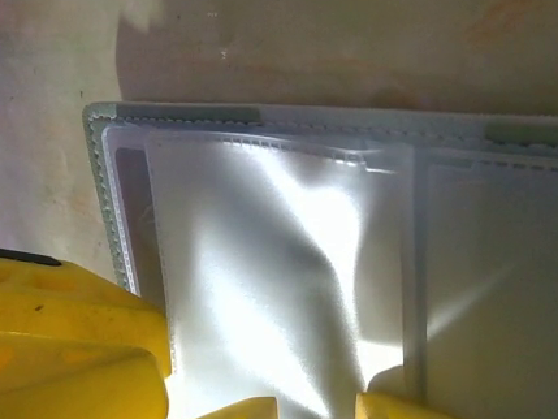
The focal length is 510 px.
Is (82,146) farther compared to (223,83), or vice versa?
(82,146)

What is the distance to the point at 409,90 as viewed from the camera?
0.074m

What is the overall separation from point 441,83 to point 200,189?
55 millimetres

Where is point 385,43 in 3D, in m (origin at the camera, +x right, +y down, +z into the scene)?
(0.016, -0.025, 0.075)

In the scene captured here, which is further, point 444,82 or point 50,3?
point 50,3

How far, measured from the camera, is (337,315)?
0.090 metres

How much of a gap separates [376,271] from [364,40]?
36 mm

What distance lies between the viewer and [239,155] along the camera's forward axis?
0.095 meters

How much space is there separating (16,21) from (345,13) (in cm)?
12.5

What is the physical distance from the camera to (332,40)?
0.266ft

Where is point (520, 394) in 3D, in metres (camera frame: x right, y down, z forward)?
(0.035, 0.027, 0.070)

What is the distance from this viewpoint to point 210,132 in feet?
0.333

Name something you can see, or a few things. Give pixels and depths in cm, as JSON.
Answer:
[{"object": "crumpled white sleeve", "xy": [267, 284], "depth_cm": 10.0}]

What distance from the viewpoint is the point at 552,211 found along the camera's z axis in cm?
6.1

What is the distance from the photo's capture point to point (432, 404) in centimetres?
8.2

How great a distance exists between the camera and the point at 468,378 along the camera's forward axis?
0.075m

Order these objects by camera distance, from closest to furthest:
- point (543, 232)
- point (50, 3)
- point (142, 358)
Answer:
1. point (543, 232)
2. point (142, 358)
3. point (50, 3)

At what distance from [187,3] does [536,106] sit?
71 mm
